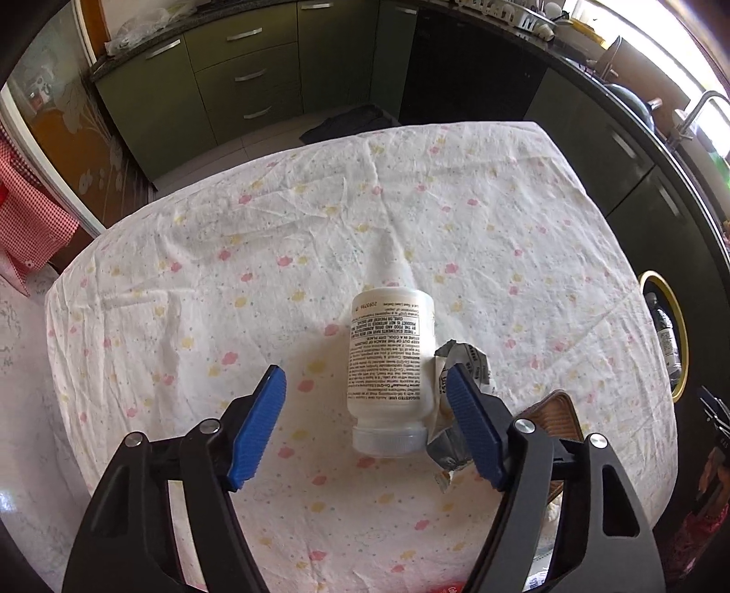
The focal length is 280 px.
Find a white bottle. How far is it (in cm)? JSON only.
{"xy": [391, 400], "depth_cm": 12.3}
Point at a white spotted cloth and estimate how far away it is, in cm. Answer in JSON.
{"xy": [242, 273], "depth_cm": 18.8}
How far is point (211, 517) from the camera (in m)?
0.041
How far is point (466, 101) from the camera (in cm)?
81.4
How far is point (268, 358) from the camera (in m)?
0.169
